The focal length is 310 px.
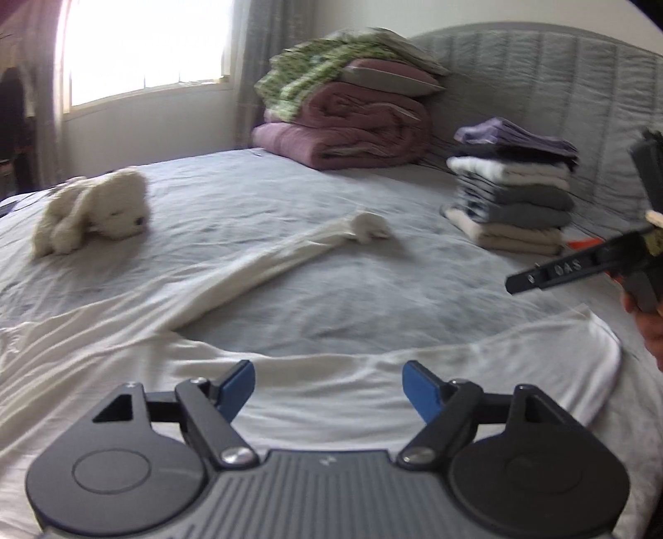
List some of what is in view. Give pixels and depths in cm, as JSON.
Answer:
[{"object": "bed", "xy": [290, 290], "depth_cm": 32.0}, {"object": "white garment", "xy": [373, 398], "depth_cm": 20.4}]

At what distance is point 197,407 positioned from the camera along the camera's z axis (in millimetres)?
77

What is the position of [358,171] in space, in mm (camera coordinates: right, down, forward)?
(96, -375, 908)

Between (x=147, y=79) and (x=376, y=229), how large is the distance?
8.260 feet

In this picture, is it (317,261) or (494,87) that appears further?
(494,87)

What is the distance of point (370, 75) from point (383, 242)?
73.4 cm

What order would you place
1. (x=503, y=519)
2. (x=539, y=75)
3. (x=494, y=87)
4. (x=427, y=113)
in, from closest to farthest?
(x=503, y=519)
(x=539, y=75)
(x=494, y=87)
(x=427, y=113)

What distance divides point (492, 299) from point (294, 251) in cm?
24.3

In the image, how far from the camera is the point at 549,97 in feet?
1.97

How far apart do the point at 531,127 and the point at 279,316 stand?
0.91 m

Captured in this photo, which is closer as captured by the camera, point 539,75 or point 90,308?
point 90,308

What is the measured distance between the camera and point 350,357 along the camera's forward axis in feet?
0.76

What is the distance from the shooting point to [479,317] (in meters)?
0.29

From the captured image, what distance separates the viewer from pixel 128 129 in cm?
174.4

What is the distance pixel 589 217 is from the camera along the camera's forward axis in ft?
1.82

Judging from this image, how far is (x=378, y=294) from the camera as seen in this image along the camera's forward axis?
318 mm

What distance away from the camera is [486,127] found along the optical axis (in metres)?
0.39

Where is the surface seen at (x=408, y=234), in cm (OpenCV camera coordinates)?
(12.9, -9.1, 47.4)
